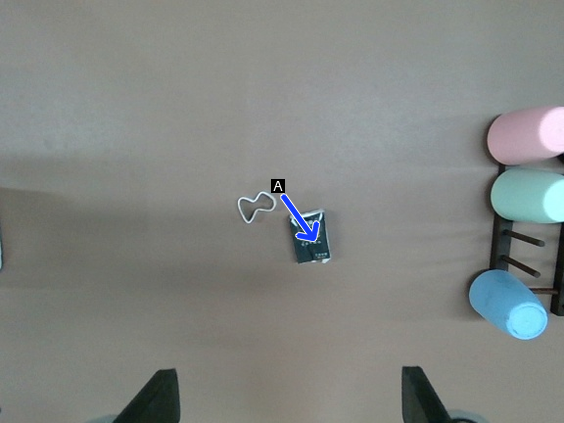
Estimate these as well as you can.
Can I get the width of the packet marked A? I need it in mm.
51
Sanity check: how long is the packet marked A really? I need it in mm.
75
